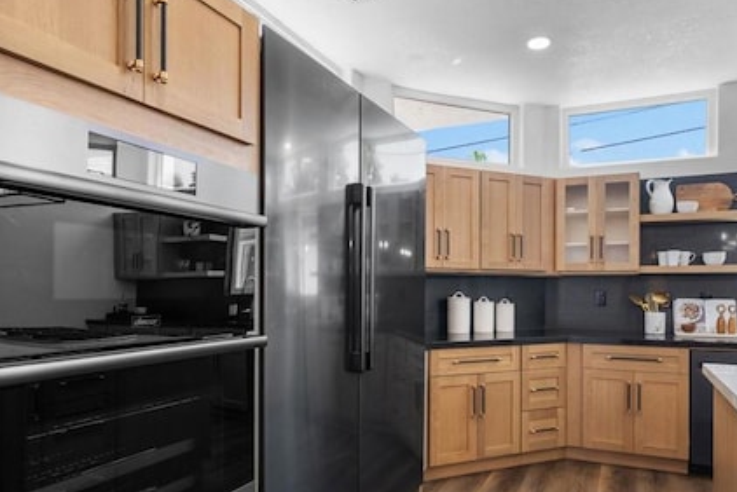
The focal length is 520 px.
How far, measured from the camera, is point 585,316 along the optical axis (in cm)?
428

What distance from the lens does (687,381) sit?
325cm

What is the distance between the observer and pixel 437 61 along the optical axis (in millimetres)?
3752

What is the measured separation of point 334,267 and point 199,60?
89cm

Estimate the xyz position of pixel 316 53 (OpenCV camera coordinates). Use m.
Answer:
(-0.31, -1.27, 3.69)

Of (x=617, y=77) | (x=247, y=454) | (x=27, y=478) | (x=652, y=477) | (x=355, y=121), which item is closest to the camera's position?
(x=27, y=478)

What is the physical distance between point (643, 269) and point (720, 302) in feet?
2.10

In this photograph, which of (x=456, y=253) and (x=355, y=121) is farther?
(x=456, y=253)

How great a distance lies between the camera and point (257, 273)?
1700 millimetres

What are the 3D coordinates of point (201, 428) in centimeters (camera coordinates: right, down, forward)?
(-45, 51, 148)

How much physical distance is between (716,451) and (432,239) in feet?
7.43

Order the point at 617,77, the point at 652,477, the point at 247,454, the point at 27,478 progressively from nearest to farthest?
the point at 27,478
the point at 247,454
the point at 652,477
the point at 617,77

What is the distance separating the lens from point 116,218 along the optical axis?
1.27 m

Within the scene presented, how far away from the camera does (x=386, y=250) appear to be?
2663mm

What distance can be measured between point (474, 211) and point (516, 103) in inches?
48.6

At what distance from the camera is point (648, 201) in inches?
159

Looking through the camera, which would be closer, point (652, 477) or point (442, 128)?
point (652, 477)

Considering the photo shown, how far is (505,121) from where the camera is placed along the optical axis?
14.9 ft

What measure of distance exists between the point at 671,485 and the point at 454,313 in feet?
6.14

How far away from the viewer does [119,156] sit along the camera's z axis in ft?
4.24

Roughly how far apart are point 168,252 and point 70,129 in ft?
1.14

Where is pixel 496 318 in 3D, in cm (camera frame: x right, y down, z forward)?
(105, 59, 410)

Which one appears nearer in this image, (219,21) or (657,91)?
(219,21)
